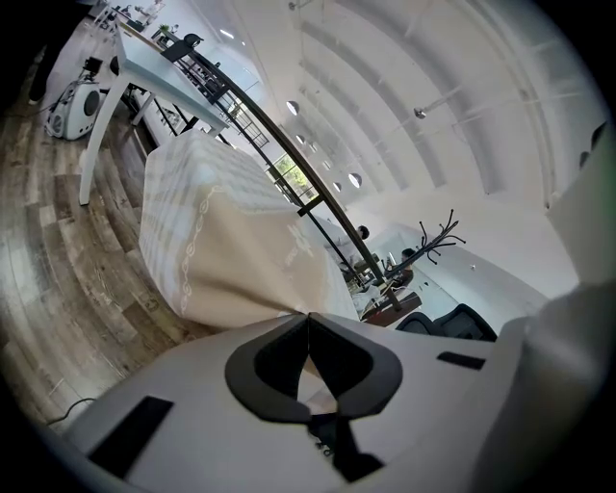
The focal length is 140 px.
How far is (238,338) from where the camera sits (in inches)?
2.69

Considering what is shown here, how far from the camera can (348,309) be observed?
632 mm

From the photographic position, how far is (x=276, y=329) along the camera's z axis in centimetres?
7.9

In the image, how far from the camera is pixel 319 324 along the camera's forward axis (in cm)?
8.7

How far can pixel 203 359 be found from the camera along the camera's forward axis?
4.7cm

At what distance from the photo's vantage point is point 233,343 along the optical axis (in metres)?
0.063
